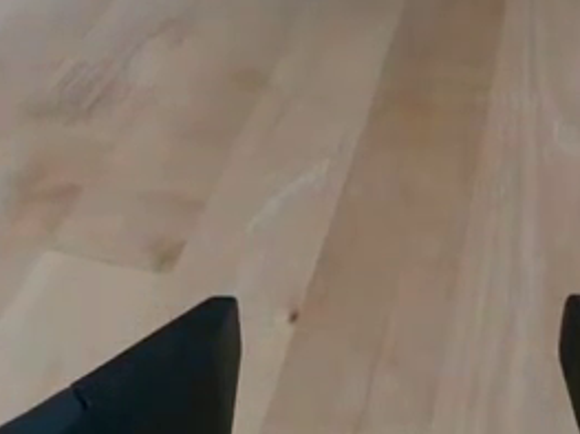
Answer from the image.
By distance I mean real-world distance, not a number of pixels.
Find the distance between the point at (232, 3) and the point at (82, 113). 10.0 cm
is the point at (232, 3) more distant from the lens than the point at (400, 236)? yes
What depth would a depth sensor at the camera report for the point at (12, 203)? 27.1 cm
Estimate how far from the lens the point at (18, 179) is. 28.0 cm
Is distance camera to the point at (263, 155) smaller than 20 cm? no
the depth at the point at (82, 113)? 30.4 cm
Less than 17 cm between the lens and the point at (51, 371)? no
